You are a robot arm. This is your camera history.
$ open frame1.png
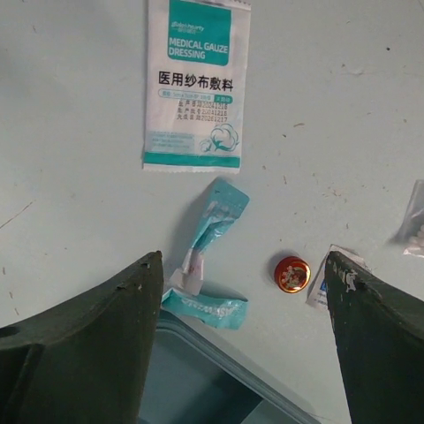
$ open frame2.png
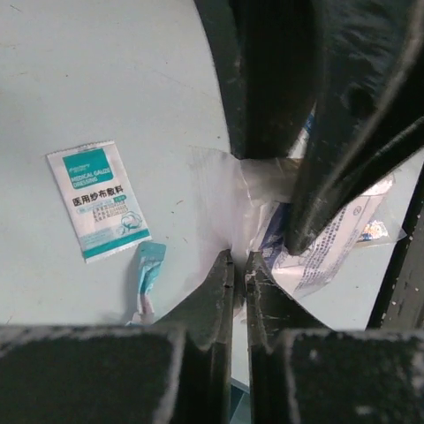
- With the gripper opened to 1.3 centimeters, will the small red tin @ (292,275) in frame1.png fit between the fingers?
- no
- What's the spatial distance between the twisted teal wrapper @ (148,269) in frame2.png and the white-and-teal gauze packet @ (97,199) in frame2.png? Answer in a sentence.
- The real-world distance between the twisted teal wrapper @ (148,269) in frame2.png and the white-and-teal gauze packet @ (97,199) in frame2.png is approximately 7.7 centimeters.
